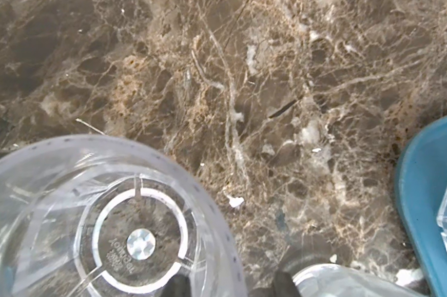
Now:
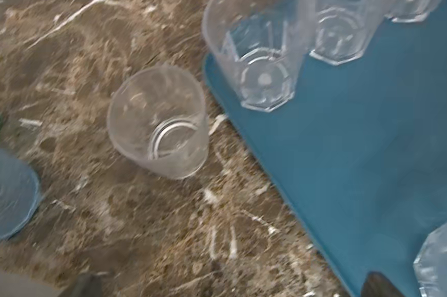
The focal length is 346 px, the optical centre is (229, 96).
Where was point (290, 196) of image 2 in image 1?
out of view
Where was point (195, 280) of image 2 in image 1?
out of view
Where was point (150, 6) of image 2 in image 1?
out of view
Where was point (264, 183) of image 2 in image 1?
out of view
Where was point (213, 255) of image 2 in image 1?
out of view
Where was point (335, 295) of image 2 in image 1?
out of view
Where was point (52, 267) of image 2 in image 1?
out of view
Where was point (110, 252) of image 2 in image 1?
out of view
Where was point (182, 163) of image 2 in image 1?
out of view
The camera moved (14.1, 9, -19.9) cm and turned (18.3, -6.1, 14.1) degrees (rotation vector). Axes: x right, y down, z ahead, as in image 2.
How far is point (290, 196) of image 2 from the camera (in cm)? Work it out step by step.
In image 1: out of view, so can't triangulate
Depth by eye ≈ 28.8 cm
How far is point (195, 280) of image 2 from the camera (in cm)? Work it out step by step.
In image 1: out of view, so can't triangulate
Depth by eye ≈ 27.3 cm
